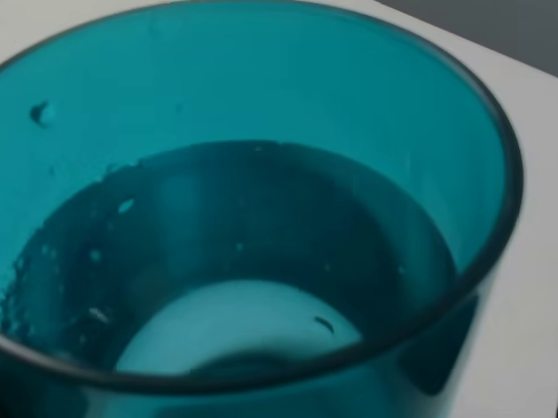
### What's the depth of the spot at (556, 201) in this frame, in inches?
I'd say 9.0 inches.

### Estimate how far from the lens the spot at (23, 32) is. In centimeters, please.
Roughly 30.3 centimeters from the viewpoint.

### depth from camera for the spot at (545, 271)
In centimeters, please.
20.9 centimeters.

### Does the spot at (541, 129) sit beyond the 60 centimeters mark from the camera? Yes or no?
No

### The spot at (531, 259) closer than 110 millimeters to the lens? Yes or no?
No

